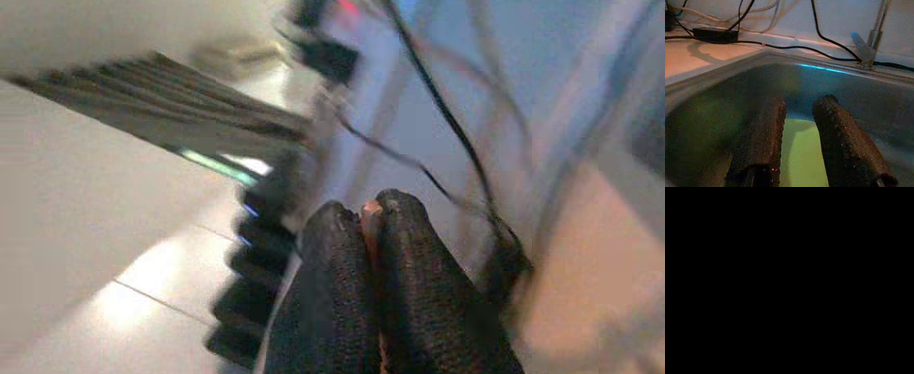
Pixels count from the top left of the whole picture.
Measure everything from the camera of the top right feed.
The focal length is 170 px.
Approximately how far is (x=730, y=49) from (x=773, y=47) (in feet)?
0.40

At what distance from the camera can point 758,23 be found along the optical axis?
50.6 cm

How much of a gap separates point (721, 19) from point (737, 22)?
11.5 centimetres

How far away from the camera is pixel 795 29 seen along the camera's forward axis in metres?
0.48

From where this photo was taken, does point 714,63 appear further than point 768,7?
No

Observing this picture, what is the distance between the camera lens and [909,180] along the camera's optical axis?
0.35 m

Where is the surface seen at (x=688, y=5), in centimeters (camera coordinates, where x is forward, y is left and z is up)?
(57.2, 34.5, 30.2)

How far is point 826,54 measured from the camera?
455 mm

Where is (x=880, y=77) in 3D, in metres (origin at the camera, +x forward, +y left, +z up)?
(0.367, -0.196, 0.035)

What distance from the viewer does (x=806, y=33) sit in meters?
0.47

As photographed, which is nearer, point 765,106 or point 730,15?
point 765,106

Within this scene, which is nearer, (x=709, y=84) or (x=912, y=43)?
(x=709, y=84)

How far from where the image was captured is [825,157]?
7.5 centimetres

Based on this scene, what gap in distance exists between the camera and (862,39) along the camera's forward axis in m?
0.35

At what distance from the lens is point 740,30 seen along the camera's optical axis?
20.92 inches

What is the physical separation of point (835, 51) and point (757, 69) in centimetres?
21.5

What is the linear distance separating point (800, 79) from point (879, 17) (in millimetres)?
213
